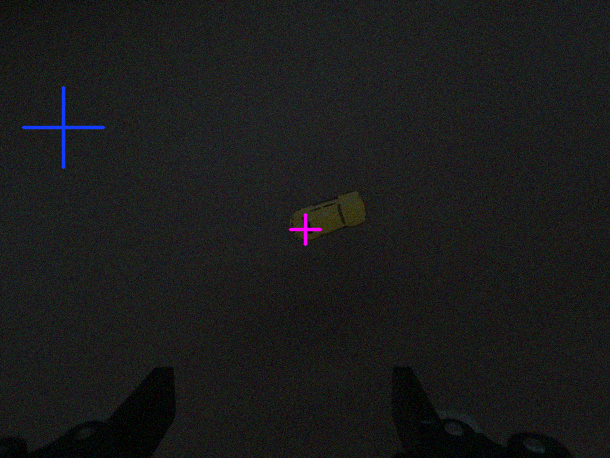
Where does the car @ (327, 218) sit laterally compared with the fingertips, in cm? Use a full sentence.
Relative to the jaws, the side-to-side position of the car @ (327, 218) is 4 centimetres to the right.
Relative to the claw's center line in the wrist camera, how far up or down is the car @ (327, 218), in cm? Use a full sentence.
In the end effector frame, the vertical misalignment between the approach axis and the car @ (327, 218) is 5 centimetres up.
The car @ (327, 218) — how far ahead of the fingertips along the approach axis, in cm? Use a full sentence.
In the pointing direction, the distance still to close between the jaws and the car @ (327, 218) is 36 centimetres.
